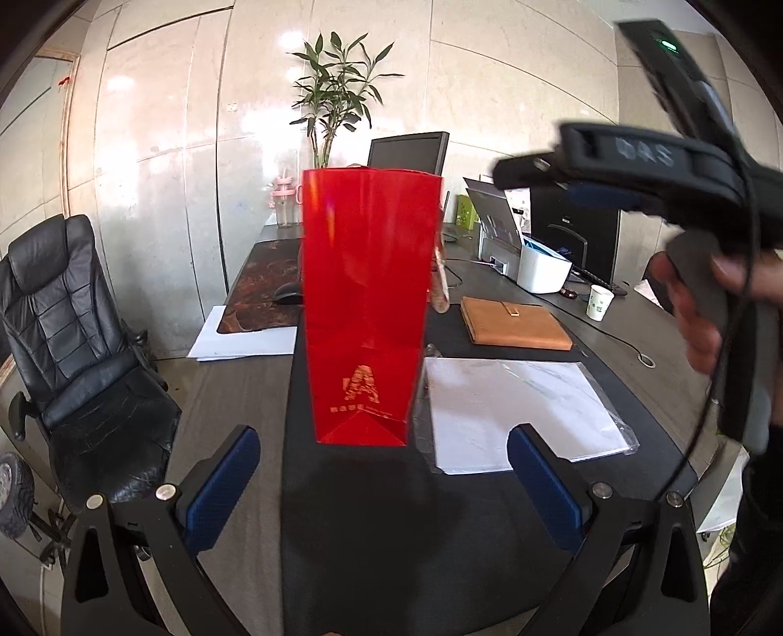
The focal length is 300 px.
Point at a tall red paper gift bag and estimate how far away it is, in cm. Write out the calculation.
Pixel: (365, 303)
Edges: (303, 305), (426, 308)
Apparent size = sqrt((426 - 303)^2 + (308 - 305)^2) = 123 px
True size: about 10.0 cm
Depth = focal length * true size / apparent size = 300 * 10.0 / 123 = 24.4 cm
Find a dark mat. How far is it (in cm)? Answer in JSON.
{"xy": [392, 514], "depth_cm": 26.3}
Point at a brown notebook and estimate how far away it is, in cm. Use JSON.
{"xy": [514, 325], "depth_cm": 55.1}
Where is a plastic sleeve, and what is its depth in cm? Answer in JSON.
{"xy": [519, 411], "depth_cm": 38.3}
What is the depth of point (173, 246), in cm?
121.8
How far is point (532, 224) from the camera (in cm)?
113.8
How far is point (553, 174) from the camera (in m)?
0.103
